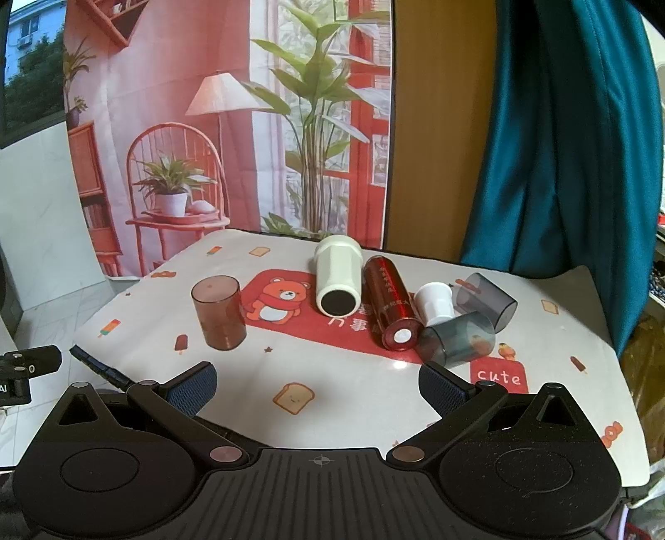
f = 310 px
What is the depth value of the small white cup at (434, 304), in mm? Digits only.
431

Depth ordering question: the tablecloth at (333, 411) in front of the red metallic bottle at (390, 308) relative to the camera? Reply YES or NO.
YES

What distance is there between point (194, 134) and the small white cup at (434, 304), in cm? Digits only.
82

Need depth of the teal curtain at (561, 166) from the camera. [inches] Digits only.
15

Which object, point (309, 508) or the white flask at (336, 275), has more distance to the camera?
white flask at (336, 275)

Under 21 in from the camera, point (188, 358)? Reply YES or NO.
YES

